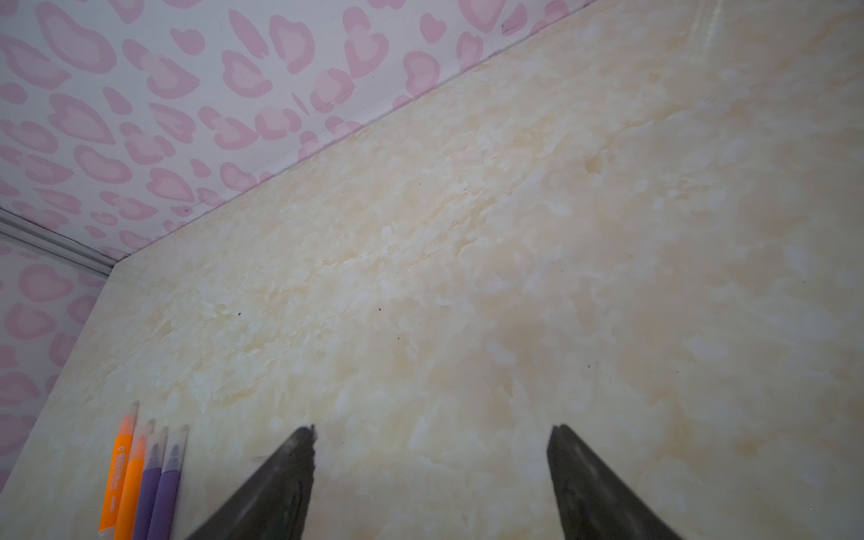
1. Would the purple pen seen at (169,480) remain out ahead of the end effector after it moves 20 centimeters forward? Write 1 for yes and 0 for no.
0
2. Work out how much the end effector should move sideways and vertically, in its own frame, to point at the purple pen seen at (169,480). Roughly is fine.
left: 26 centimeters; down: 23 centimeters
